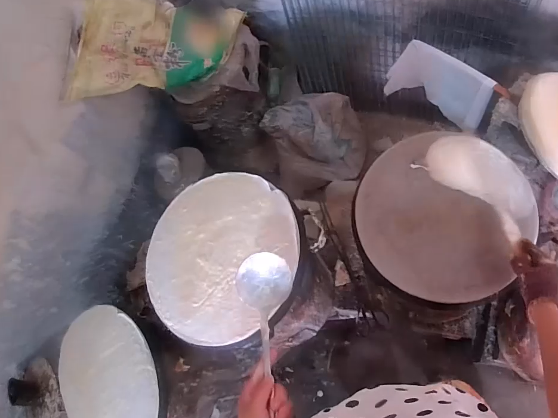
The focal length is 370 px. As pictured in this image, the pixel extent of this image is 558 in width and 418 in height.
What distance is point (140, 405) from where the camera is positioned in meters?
0.69

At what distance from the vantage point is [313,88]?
1.75 m

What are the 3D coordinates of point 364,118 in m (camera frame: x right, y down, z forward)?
(0.400, -0.451, 1.735)

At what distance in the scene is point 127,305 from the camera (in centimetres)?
157.8

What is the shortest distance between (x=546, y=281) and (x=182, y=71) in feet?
4.27

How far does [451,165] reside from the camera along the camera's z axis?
0.67 meters

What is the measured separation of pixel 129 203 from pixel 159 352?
2.989 ft

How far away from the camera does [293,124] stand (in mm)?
1599

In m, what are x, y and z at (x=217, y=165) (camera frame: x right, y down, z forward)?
(-0.332, -0.236, 1.931)

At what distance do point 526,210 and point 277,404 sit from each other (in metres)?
0.59

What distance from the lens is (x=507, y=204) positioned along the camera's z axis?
2.023ft

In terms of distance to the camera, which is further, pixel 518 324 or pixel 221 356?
pixel 221 356

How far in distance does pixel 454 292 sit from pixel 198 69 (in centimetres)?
114.1

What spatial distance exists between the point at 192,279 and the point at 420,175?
51.7 centimetres

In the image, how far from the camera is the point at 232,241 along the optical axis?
760mm

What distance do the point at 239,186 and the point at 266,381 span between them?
0.45m

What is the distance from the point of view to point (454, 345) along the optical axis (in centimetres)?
122.3

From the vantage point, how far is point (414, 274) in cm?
63.9

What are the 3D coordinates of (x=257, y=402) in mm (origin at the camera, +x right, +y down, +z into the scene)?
(-41, 252, 441)
